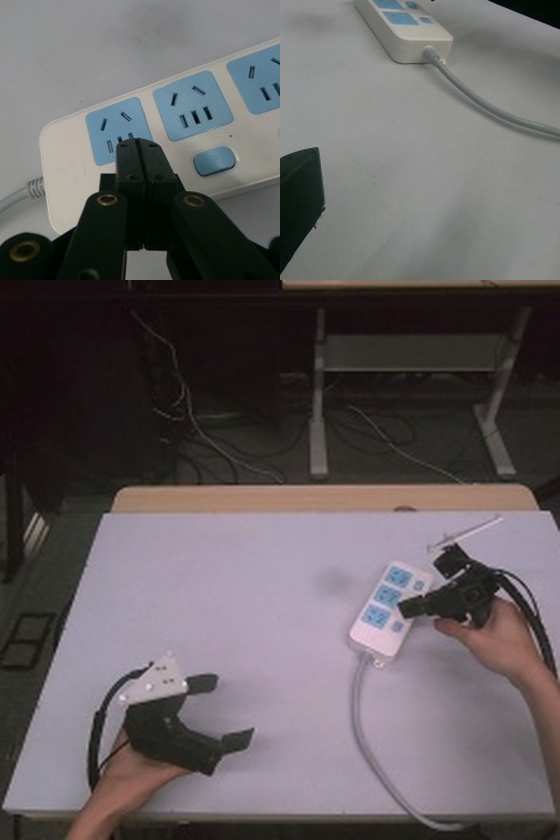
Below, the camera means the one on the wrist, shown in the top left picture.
1. Could you tell me the width of the switch button @ (215, 161)? I need it in centimeters. Tell me briefly.
From the image, the width of the switch button @ (215, 161) is estimated at 1.1 centimeters.
2. How long is the switch button @ (215, 161) physically? I need it in centimeters. Tell me briefly.
The span of the switch button @ (215, 161) along its longest direction is 1.9 centimeters.
3. The switch button @ (215, 161) is how far from the camera? I need it in centimeters. Tell me briefly.
The switch button @ (215, 161) appears at a camera distance of 12.2 centimeters.
